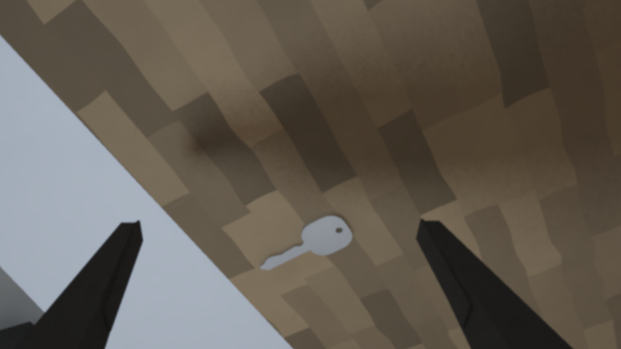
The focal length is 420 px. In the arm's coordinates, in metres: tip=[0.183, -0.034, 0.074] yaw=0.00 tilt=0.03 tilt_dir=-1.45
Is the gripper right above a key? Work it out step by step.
Key: at (315, 239)
Going straight down, the gripper lands at: (274, 153)
Gap right in the image ≈ 0.024 m
Gap up in the image ≈ -0.053 m
Image right, in the arm's axes = (cos(yaw), sin(yaw)) = (cos(0.00), sin(0.00)) = (1.000, 0.000)
Image up, in the arm's axes = (-sin(yaw), cos(yaw)) = (0.000, 1.000)
Move = gap right · image right + gap up · image up = 0.024 · (1.000, 0.000) + (-0.053) · (0.000, 1.000) = (0.024, -0.053) m
Goal = tip + move = (0.183, -0.034) + (0.024, -0.053) = (0.207, -0.087) m
Length of the move = √(0.024² + (-0.053)²) = 0.058 m
Lined up (within 0.02 m)? 0.058 ≥ 0.02, so no
